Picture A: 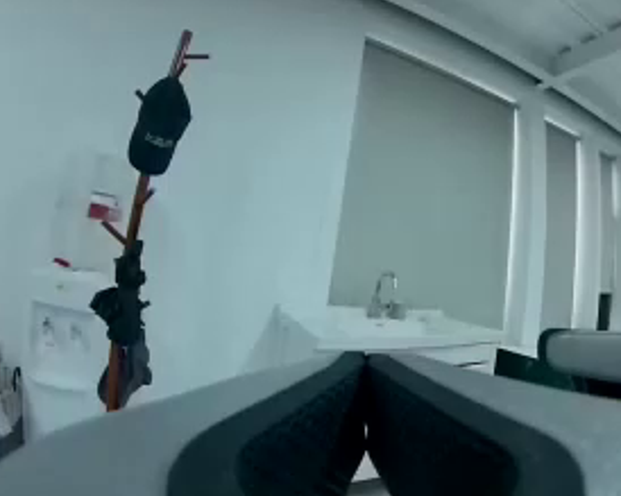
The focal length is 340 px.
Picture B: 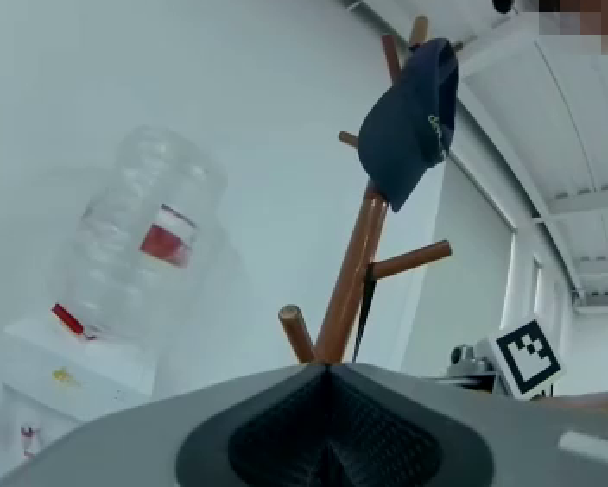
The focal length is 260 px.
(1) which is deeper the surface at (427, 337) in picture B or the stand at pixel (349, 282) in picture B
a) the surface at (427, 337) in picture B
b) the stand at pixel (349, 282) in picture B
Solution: a
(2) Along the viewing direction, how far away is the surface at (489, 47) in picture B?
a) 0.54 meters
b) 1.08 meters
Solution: b
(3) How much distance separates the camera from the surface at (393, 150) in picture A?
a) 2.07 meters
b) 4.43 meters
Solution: a
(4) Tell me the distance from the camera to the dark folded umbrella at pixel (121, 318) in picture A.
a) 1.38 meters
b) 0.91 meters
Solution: b
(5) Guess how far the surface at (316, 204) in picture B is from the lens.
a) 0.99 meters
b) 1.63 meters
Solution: a
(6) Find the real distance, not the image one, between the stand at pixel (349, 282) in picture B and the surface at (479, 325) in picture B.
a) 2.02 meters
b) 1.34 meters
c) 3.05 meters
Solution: a
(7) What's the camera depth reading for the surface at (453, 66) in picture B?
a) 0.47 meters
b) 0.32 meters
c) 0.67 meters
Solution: b
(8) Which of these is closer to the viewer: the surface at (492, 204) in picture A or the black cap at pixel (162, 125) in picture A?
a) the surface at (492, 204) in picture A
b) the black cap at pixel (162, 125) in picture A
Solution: b
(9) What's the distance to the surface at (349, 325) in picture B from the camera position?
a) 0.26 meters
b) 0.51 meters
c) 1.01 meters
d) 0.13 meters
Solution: a
